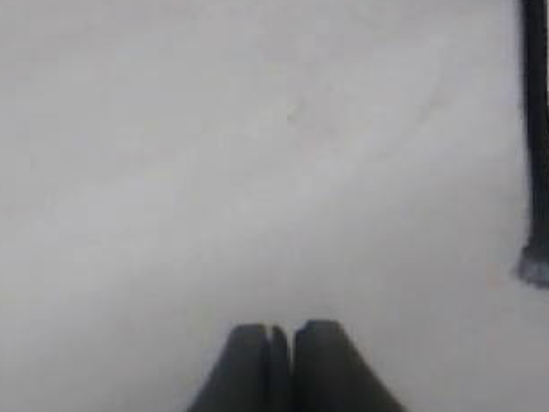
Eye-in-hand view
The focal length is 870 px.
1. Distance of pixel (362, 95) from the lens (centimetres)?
26.2
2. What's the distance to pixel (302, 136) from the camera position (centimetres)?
25.9
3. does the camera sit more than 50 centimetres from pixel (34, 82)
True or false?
false
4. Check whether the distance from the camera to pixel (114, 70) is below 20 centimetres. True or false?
false
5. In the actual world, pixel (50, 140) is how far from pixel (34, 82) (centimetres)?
1.7
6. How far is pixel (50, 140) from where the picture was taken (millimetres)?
251
